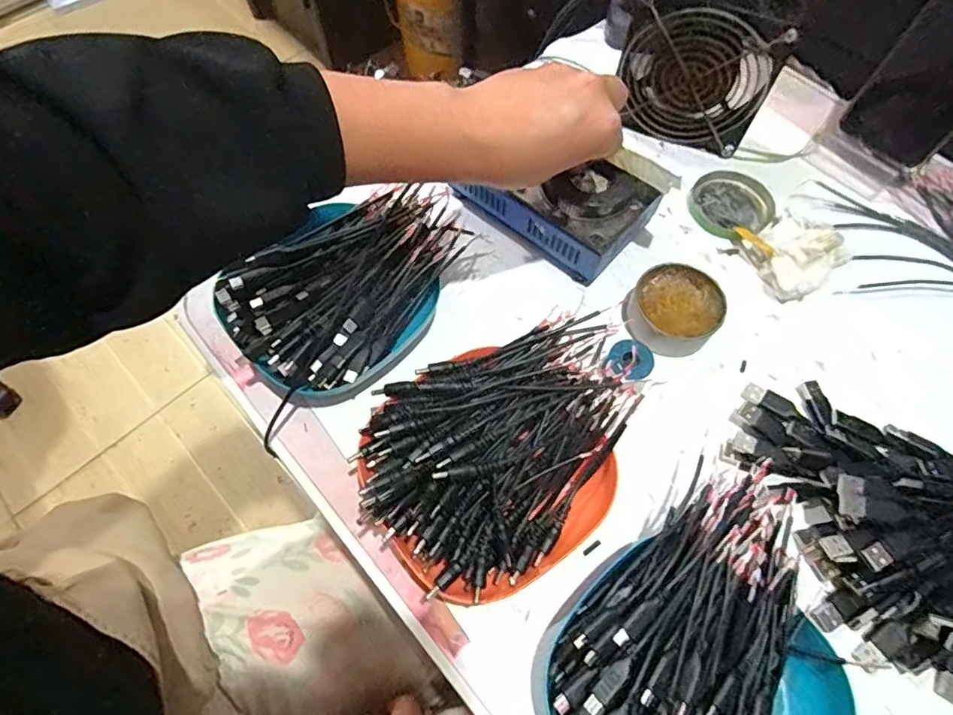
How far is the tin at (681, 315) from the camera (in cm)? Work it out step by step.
Edge pixels: (705, 273), (649, 350)
Real size ≈ 7.0 cm
Size in the image = √((705 - 649)² + (350 - 273)²) = 95 px
Focal length ≈ 550 px
Distance from the camera = focal length · real size / size in the image = 550 · 7.0 / 95 = 40.5 cm
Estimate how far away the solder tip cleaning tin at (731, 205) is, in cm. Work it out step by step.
Edge pixels: (687, 205), (775, 205)
Real size ≈ 7.4 cm
Size in the image = 775 - 687 = 88 px
Distance from the camera = focal length · real size / size in the image = 550 · 7.4 / 88 = 46.2 cm
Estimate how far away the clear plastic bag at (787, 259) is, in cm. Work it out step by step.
Edge pixels: (763, 286), (841, 234)
Real size ≈ 7.3 cm
Size in the image = √((841 - 763)² + (286 - 234)²) = 94 px
Distance from the camera = focal length · real size / size in the image = 550 · 7.3 / 94 = 42.7 cm
